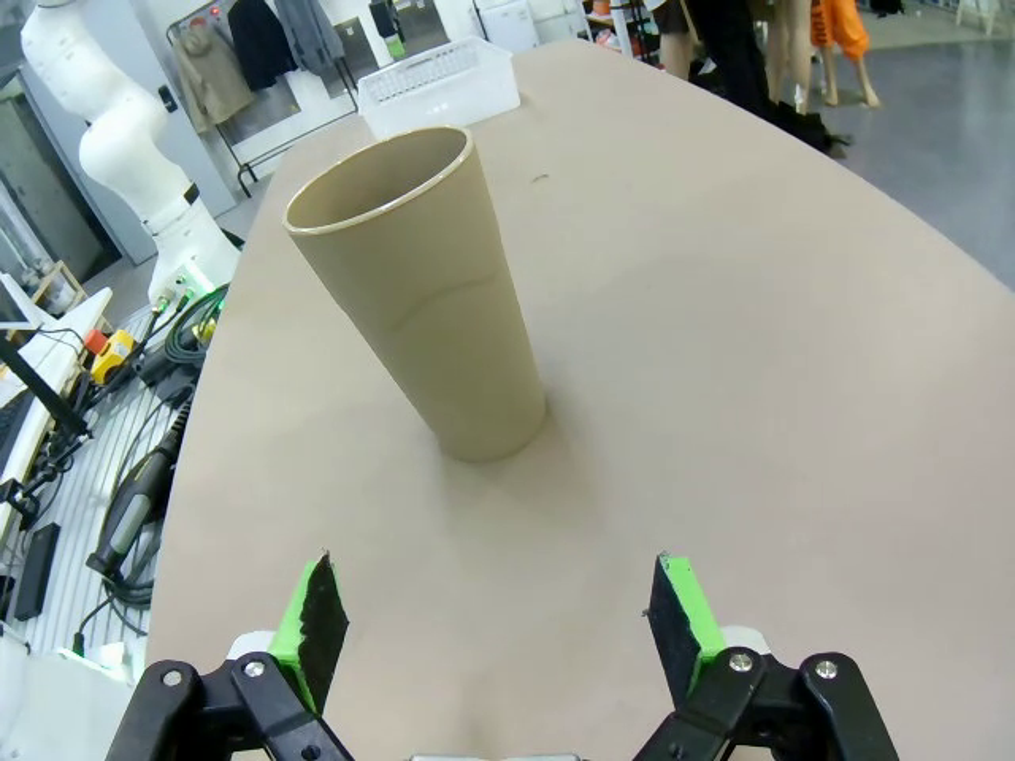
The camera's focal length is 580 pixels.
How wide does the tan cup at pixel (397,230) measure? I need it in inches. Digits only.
2.8

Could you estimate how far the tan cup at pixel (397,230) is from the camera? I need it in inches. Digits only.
7.8

